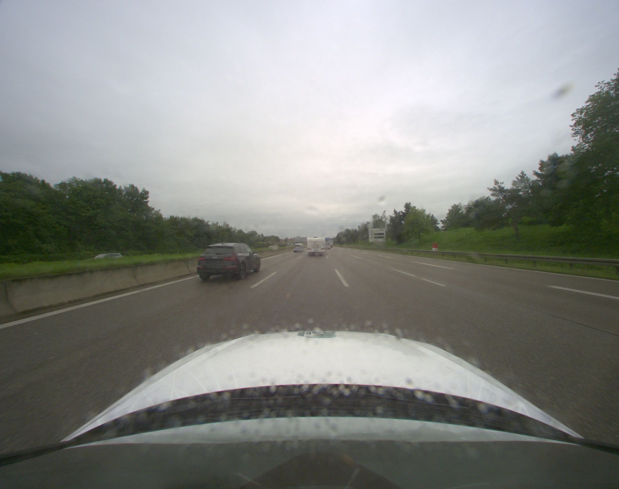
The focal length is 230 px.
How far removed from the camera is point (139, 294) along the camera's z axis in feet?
24.4

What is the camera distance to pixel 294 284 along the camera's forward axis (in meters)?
8.93

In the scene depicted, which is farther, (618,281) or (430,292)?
(618,281)

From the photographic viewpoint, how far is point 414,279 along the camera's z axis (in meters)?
9.97

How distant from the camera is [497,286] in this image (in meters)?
8.14

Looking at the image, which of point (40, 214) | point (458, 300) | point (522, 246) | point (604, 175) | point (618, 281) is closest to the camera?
point (458, 300)

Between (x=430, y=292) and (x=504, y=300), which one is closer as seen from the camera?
(x=504, y=300)

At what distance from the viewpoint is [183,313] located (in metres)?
5.24

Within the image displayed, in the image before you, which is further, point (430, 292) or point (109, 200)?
point (109, 200)

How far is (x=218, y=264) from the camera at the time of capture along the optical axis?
8.00m

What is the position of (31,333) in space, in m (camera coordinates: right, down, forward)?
(-4.99, 1.58, 4.10)

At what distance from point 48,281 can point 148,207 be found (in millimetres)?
53889

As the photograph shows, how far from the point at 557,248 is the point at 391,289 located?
25.2 meters

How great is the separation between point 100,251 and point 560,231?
64.9m

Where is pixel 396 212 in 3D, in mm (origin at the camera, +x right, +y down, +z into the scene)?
(24576, -9013, 69025)

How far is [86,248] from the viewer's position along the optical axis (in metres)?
37.6

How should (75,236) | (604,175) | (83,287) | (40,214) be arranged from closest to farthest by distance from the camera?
(83,287), (604,175), (40,214), (75,236)

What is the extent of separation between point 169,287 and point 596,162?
29.4 metres

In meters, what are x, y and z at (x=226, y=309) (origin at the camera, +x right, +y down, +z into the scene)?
(-2.09, 1.58, 5.55)

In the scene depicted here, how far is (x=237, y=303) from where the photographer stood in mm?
6166

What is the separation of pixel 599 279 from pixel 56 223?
57595mm

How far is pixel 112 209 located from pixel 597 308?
57.0 metres

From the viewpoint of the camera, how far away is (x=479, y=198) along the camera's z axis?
6565cm
